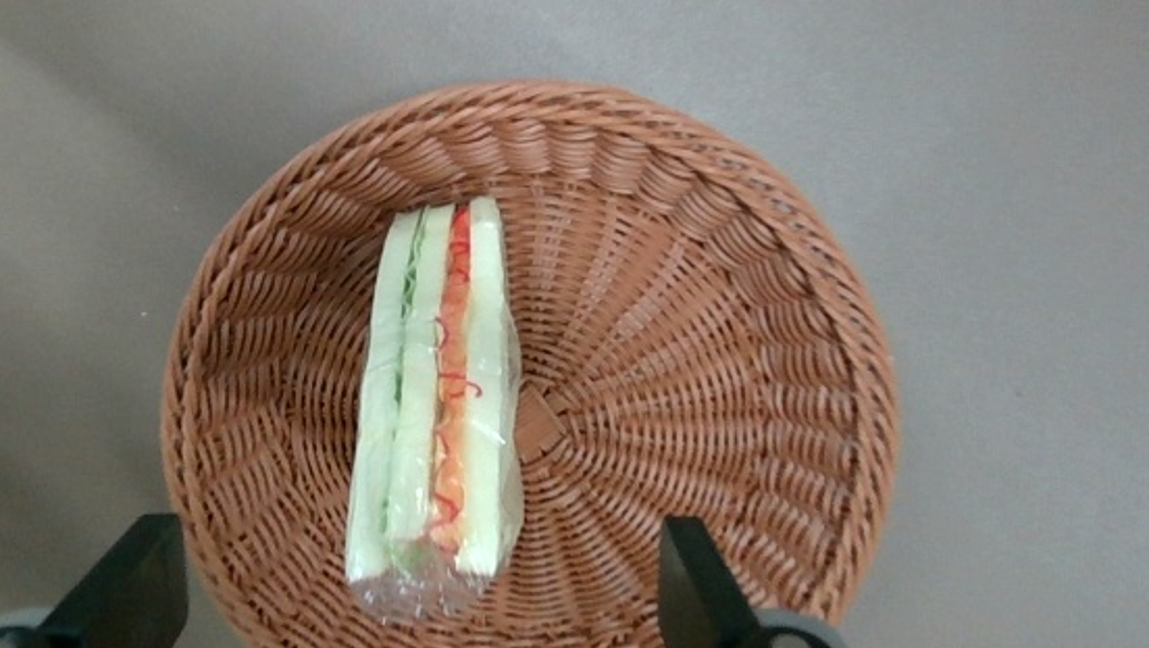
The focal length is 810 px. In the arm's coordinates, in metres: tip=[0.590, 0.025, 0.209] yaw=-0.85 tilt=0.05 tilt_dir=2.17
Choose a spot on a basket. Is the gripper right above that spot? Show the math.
Basket: at (712, 382)
Spot straight below the gripper: (468, 361)
Offset right in the image ≈ 0.103 m
Offset up in the image ≈ -0.028 m
Image right, in the arm's axes = (cos(yaw), sin(yaw)) = (cos(-0.85), sin(-0.85)) = (0.660, -0.751)
Image up, in the arm's axes = (-sin(yaw), cos(yaw)) = (0.751, 0.660)
Move = offset right × image right + offset up × image up = 0.103 × (0.660, -0.751) + (-0.028) × (0.751, 0.660) = (0.047, -0.096) m
Target = tip + move = (0.590, 0.025) + (0.047, -0.096) = (0.637, -0.071) m
Distance to move = √(0.047² + (-0.096)²) = 0.107 m
Lined up (within 0.02 m)? 0.107 ≥ 0.02, so no
